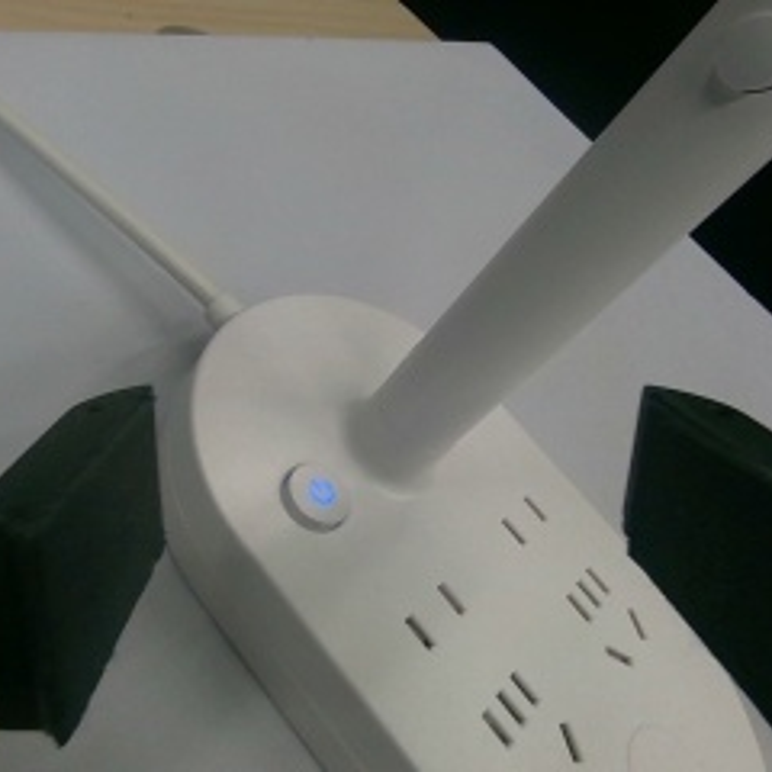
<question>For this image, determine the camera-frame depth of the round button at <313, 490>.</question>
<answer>15.4 centimetres.</answer>
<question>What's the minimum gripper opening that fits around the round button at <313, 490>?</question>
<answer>1.5 centimetres.</answer>
